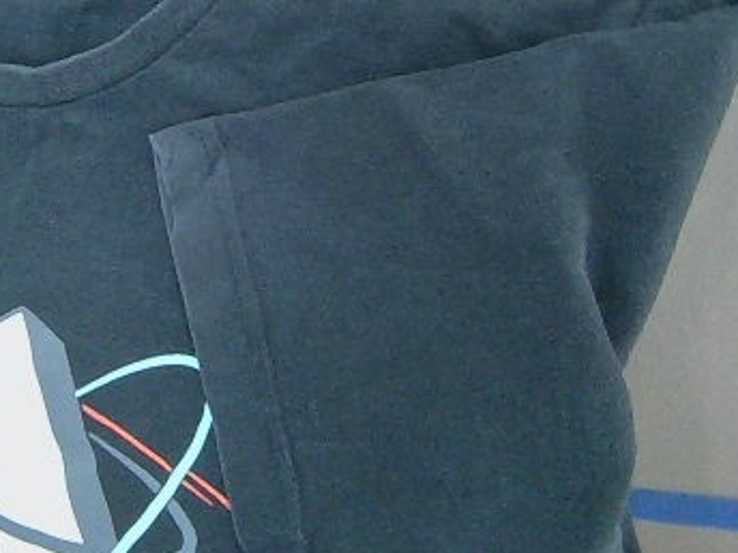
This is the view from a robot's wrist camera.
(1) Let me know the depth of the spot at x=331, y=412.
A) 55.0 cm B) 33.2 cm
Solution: B
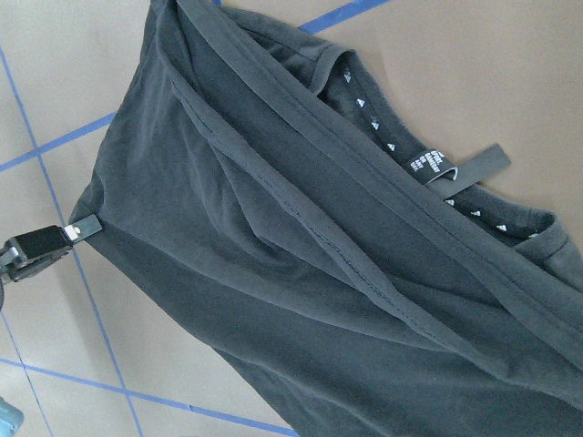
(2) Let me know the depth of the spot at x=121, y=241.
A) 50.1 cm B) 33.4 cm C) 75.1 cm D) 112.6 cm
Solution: A
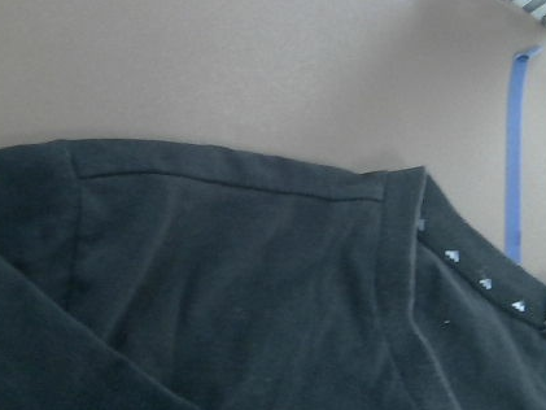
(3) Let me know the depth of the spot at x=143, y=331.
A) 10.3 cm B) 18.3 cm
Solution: B
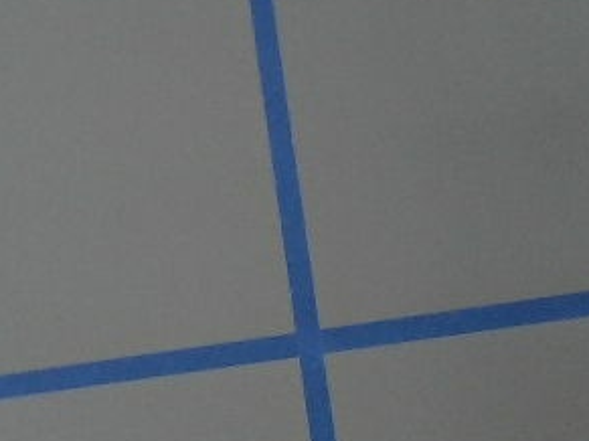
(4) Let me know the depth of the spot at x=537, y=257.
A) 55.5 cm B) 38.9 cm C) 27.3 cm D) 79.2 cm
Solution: B
